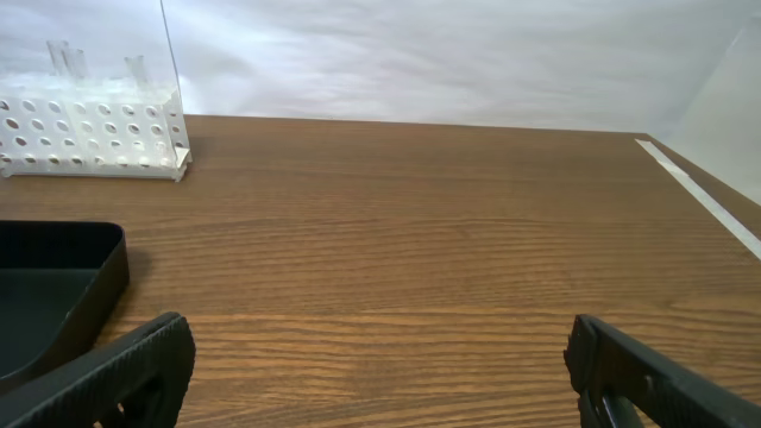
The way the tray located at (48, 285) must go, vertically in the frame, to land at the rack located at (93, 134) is up.
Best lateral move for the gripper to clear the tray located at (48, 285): right.
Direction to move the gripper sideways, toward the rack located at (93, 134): left.
